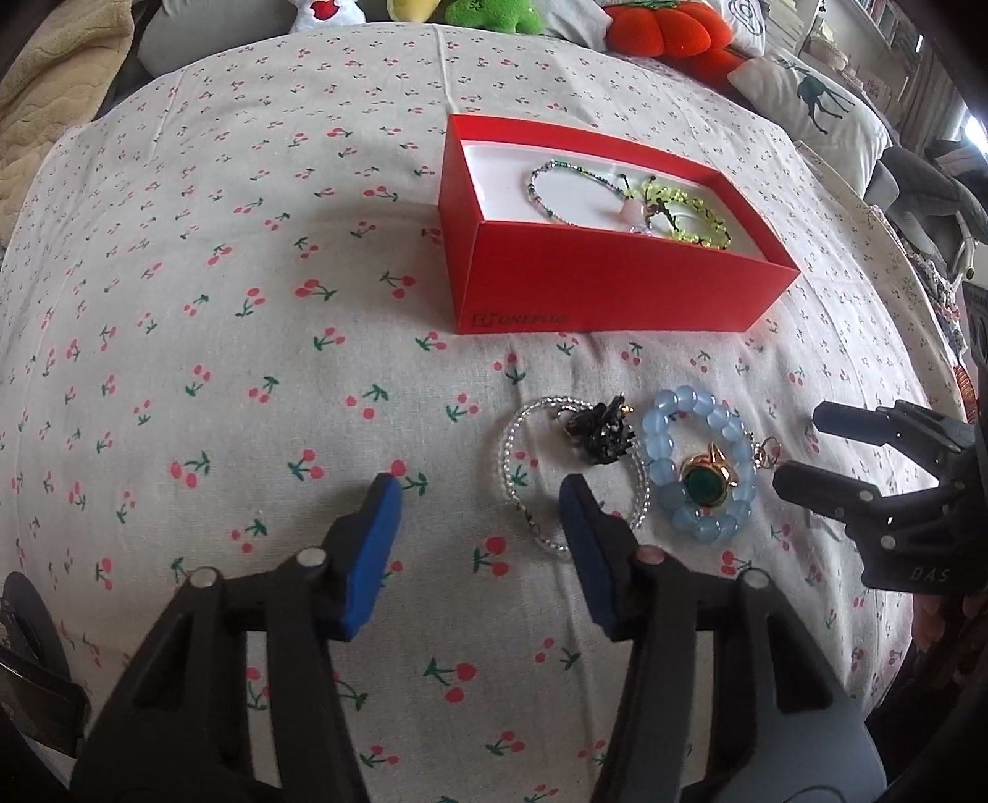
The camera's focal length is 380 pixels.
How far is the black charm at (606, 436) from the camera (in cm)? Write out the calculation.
Real span ~ 2.2 cm
Edge pixels: (591, 406), (618, 460)
Span in the image = sqrt((618 - 591)**2 + (460 - 406)**2) = 60 px
Depth = focal length * real span / span in the image = 380 * 2.2 / 60 = 13.9 cm
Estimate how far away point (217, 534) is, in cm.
10.0
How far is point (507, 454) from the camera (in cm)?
13.2
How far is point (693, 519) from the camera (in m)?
0.126
